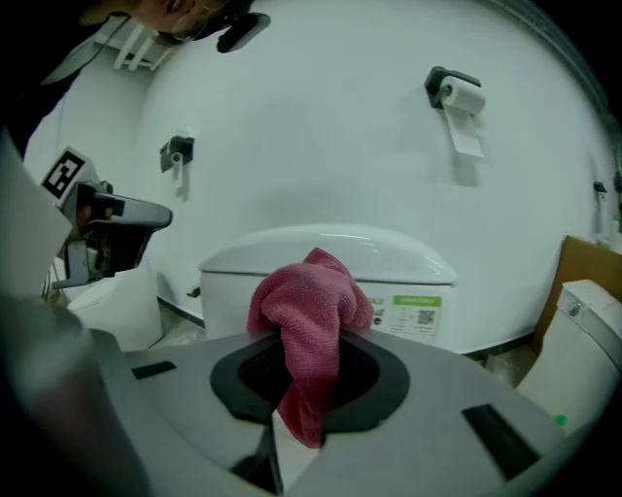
Say the depth of the cloth @ (306, 325). (in millimetres)
Answer: 78 mm.
800 mm — is point (328, 182) closer than that to the camera? (yes/no)
Answer: Yes.
Is point (243, 218) or point (299, 281) the nearer one?
Answer: Point (299, 281).
From the camera's point of view, is point (263, 168) more than 900 mm away? (yes/no)
Answer: No.
Q: distance between point (328, 182) and the cloth @ (306, 325), in millimetres?
Answer: 406 mm.
Less than 800 mm between the lens and point (388, 214)? (yes/no)
Answer: Yes.
